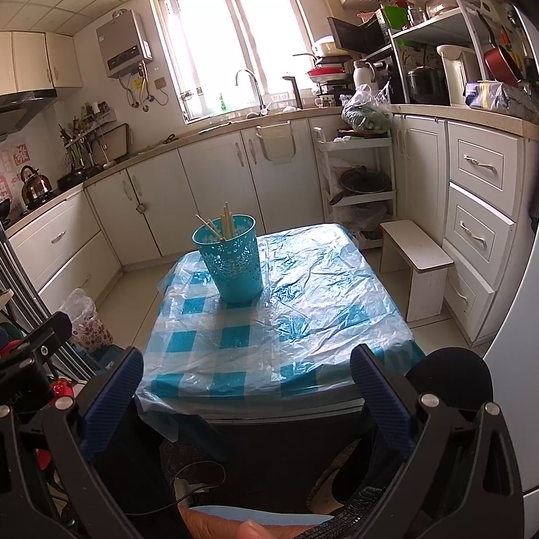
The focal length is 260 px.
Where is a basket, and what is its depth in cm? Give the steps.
Position in the image: (231, 261)
Endpoints: (207, 269), (258, 252)
Size in the image = sqrt((258 - 207)**2 + (269 - 252)**2) = 54 px
Physical size ~ 10.8 cm
Distance = focal length * physical size / size in the image = 260 * 10.8 / 54 = 52.0 cm
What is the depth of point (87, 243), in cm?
144.7
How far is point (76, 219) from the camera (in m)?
1.36
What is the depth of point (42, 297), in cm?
103.2
